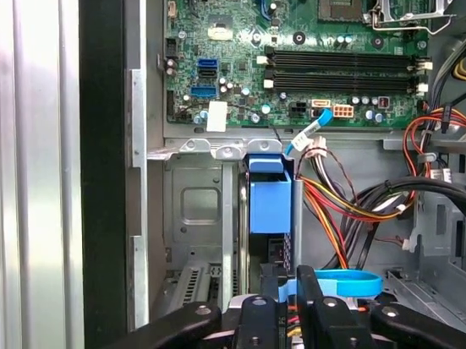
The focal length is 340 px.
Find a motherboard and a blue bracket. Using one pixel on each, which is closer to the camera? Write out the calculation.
Motherboard: at (271, 35), depth ~ 30.2 cm
Blue bracket: at (271, 183), depth ~ 16.7 cm
Comparison: 16.7 < 30.2
Closer to the camera: blue bracket
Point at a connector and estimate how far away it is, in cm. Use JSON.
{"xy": [341, 110], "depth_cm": 30.3}
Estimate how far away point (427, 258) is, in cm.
31.7
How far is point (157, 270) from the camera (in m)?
0.271
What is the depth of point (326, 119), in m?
0.263
